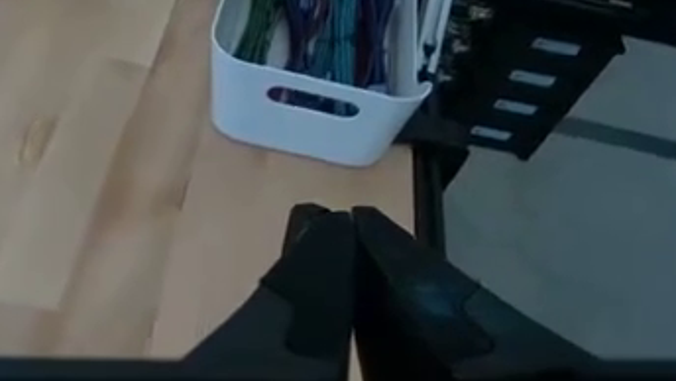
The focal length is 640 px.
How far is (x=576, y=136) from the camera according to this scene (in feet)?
6.103

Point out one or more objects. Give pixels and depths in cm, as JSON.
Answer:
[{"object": "white bin", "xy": [315, 122], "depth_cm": 41.4}]

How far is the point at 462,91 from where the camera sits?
2.241 feet

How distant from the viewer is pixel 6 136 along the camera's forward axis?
0.392 metres

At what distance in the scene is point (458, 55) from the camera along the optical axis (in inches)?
25.55

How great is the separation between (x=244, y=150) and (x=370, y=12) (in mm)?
156

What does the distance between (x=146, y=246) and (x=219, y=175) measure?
0.069m

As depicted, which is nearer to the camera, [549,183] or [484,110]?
[484,110]

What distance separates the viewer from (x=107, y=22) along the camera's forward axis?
46.7 cm

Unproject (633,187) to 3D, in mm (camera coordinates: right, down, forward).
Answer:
(808, -12, 1797)

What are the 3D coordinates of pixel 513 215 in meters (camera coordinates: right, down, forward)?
(0.436, 0.058, 1.633)

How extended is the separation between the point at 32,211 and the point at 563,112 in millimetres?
545

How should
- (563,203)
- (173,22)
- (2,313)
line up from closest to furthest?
(2,313), (173,22), (563,203)

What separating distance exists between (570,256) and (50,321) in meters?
1.459

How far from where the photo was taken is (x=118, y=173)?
1.304 ft

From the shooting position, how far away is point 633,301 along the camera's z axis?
1574mm

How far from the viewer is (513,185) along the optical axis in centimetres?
169.0

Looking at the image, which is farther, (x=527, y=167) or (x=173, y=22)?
(x=527, y=167)
